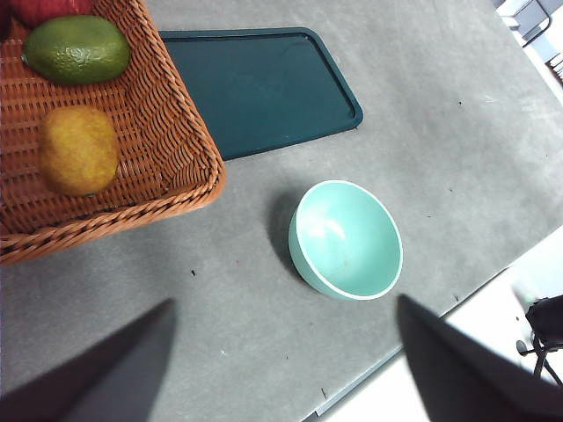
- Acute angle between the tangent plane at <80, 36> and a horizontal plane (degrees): 9
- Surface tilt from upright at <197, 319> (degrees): 90
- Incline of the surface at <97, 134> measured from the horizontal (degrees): 17
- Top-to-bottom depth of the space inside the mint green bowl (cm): 5
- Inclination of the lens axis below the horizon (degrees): 54
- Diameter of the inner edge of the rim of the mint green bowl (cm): 11
